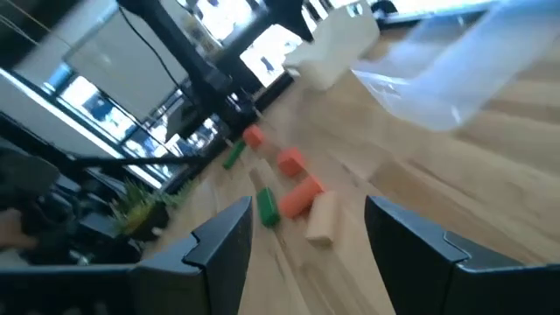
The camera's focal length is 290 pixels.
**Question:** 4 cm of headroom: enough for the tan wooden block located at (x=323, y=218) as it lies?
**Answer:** Yep.

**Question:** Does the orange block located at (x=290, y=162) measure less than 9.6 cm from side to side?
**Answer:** Yep.

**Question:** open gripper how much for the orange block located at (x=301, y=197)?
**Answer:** Around 3.0 cm.

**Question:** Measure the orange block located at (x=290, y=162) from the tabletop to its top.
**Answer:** Around 2.7 cm.

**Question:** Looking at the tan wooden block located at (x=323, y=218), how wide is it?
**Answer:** Around 3.4 cm.

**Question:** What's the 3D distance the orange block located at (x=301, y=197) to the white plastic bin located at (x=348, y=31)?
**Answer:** Around 49.0 cm.

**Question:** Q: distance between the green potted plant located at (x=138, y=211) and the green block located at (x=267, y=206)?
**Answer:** Around 37.9 cm.

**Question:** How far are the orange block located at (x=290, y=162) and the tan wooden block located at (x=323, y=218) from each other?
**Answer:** Around 14.0 cm.

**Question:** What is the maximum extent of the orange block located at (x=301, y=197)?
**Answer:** Around 6.5 cm.

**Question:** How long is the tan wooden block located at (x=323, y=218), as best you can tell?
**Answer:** Around 6.3 cm.

